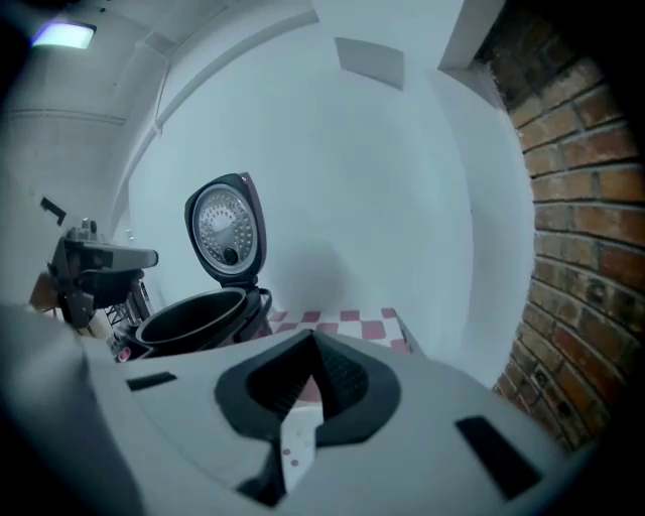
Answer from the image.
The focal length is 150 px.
the point at (346,236) depth estimate = 46.2 cm
depth excess of the point at (316,200) over the point at (230,209) = 13.6 cm
dist the point at (346,236) to the point at (361,124) = 35.9 cm
real distance the point at (230,209) to the point at (333,166) = 32.0 cm
the point at (333,166) distance to camera = 42.5 cm
the point at (414,206) to the point at (435,251) dist = 14.9 cm
viewer distance to the point at (414,206) = 38.2 cm
